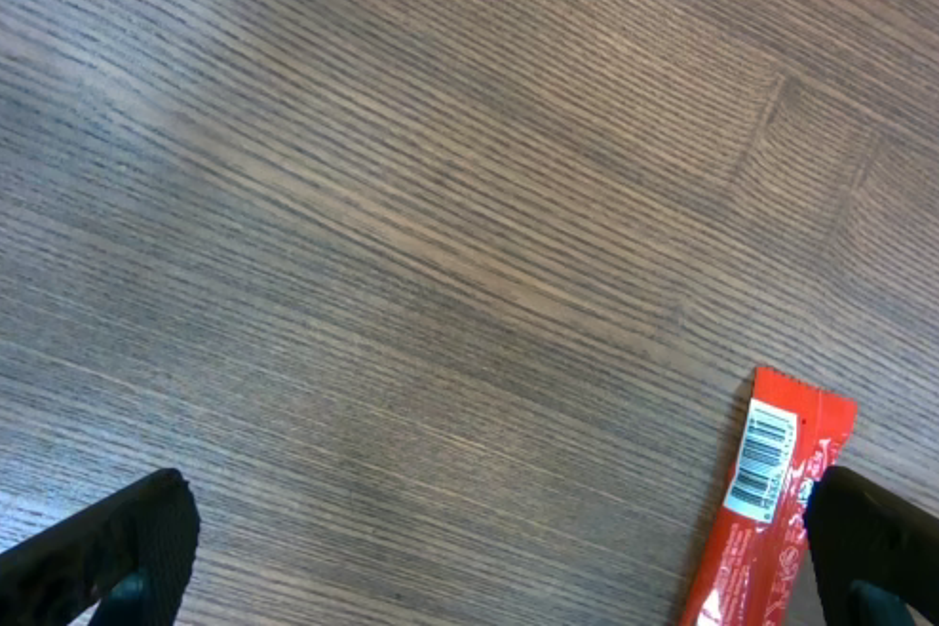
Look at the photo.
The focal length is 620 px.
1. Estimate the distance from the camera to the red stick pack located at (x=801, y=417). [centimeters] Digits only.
18.2
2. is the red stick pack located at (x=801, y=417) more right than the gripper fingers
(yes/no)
yes
